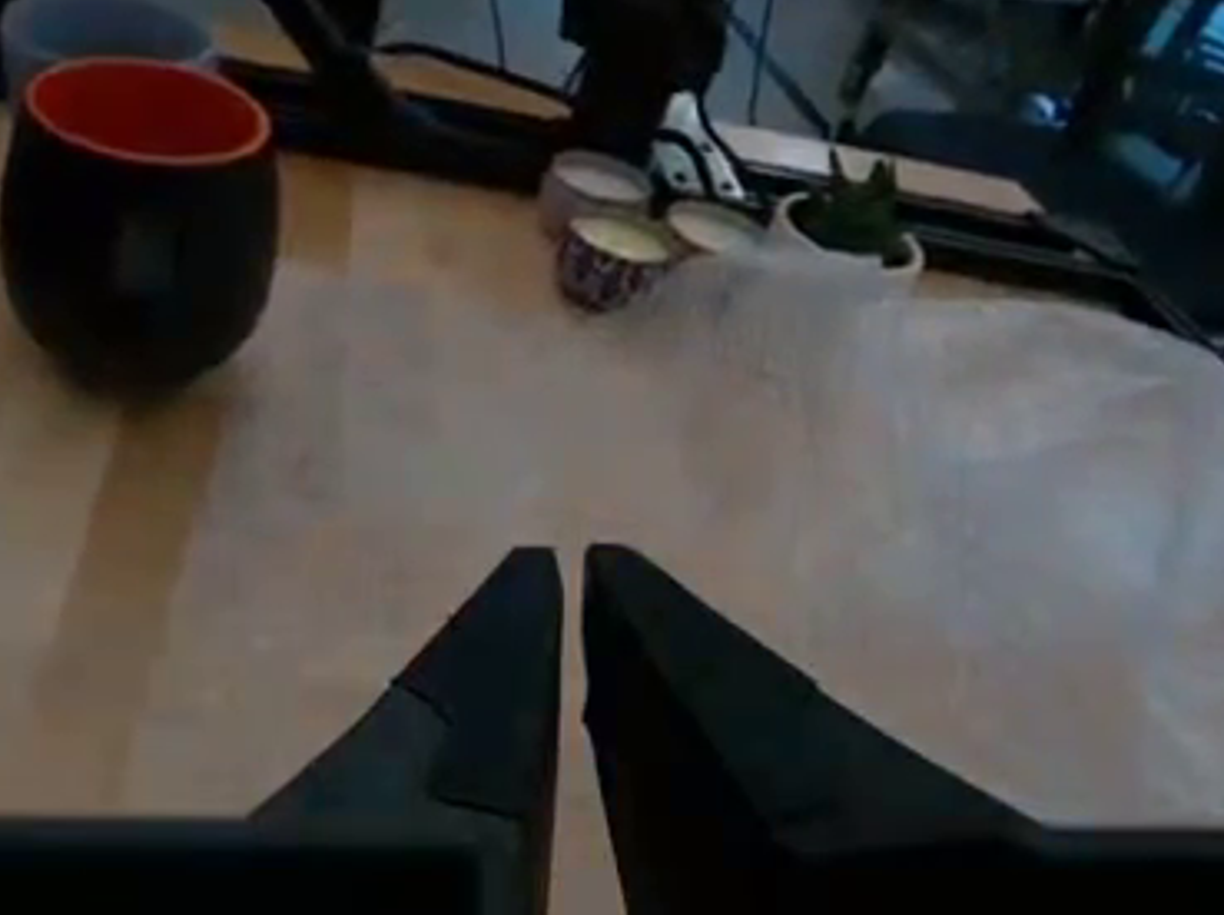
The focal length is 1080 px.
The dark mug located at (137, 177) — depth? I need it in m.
0.377 m
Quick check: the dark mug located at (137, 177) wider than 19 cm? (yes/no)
No
